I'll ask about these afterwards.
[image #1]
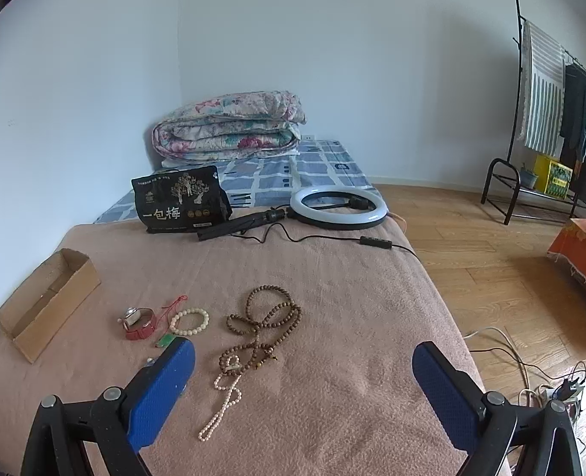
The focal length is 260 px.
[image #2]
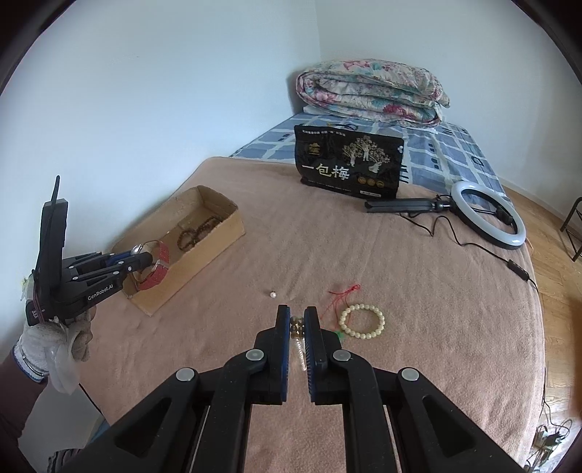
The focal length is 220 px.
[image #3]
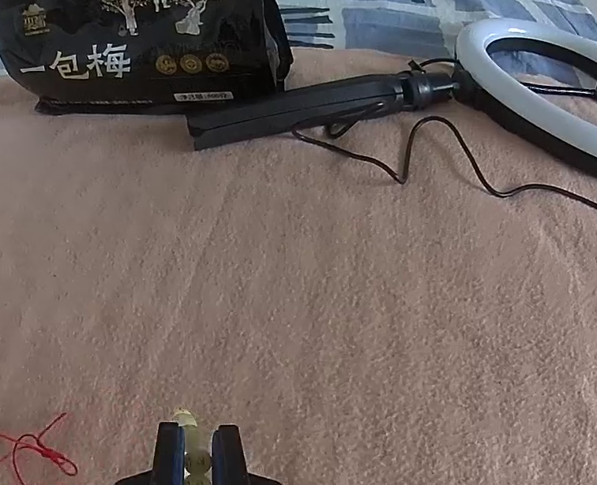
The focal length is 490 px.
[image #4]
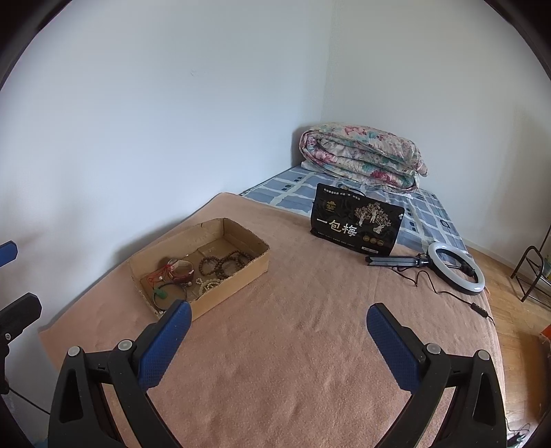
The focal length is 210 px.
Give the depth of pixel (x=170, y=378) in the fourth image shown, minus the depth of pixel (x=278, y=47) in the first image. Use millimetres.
-1083
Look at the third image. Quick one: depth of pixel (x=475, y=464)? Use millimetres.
200
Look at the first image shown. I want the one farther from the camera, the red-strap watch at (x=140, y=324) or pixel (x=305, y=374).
red-strap watch at (x=140, y=324)
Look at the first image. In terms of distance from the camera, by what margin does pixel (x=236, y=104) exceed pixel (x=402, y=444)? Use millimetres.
884
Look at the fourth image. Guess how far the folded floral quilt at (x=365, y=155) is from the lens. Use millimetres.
1037
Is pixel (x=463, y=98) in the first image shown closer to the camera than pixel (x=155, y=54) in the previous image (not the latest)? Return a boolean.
False
